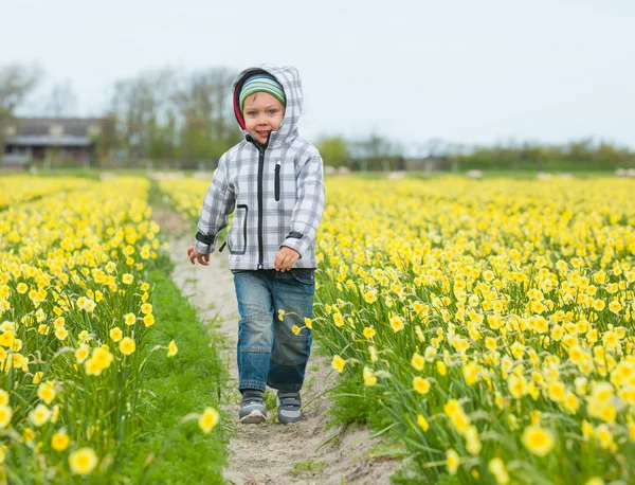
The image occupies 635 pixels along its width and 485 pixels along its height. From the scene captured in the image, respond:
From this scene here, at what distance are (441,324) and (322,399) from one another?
3.65 ft

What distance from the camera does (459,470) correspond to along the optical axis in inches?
90.6

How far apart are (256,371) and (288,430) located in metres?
0.45

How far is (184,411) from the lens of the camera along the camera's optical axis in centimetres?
336

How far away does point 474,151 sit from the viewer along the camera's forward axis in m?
56.9

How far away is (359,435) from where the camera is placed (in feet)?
11.4

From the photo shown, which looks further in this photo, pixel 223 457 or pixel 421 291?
pixel 421 291

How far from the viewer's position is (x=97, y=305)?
4168 millimetres

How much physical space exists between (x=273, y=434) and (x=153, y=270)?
405 cm

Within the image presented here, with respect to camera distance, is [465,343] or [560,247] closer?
[465,343]

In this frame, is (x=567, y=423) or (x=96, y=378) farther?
(x=96, y=378)

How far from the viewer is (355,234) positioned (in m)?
7.20

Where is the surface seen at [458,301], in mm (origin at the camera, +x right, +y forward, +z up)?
(737, 3506, -306)

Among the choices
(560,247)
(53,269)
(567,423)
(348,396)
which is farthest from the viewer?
(560,247)

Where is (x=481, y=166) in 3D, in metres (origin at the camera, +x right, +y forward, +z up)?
(13.03, 53.53, 6.03)

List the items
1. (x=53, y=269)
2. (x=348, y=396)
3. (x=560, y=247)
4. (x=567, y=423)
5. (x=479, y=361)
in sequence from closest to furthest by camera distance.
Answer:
(x=567, y=423), (x=479, y=361), (x=348, y=396), (x=53, y=269), (x=560, y=247)

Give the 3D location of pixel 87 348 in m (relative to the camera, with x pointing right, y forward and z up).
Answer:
(-0.91, 2.64, -0.42)

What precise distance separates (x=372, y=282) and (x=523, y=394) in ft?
6.69

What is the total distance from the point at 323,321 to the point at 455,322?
1.36 m

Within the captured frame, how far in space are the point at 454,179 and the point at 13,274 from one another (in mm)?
27925

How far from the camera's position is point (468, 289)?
416cm

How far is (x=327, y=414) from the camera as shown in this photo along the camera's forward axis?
396cm

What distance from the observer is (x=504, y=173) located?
4659 cm
